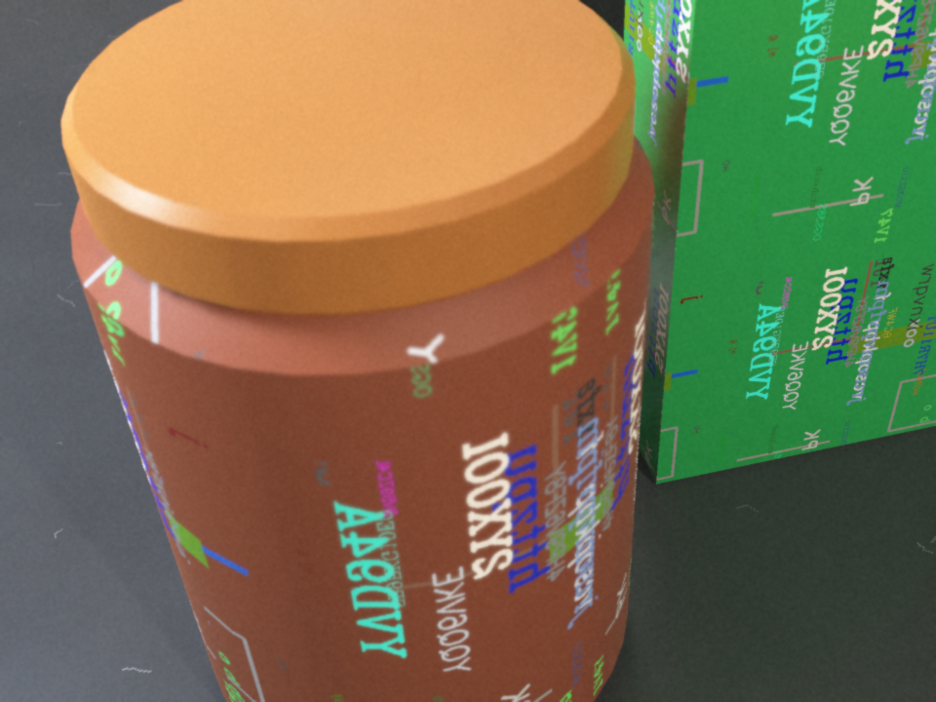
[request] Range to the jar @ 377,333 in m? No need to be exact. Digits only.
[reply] 0.14
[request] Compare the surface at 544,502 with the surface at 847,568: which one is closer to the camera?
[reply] surface at 544,502
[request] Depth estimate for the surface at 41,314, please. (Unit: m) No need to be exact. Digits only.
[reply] 0.34
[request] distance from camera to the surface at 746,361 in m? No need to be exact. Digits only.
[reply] 0.25
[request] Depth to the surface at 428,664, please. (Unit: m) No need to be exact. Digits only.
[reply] 0.18
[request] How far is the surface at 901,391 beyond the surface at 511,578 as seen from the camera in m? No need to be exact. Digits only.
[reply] 0.09
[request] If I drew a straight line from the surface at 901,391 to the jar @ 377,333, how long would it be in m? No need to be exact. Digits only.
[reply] 0.17
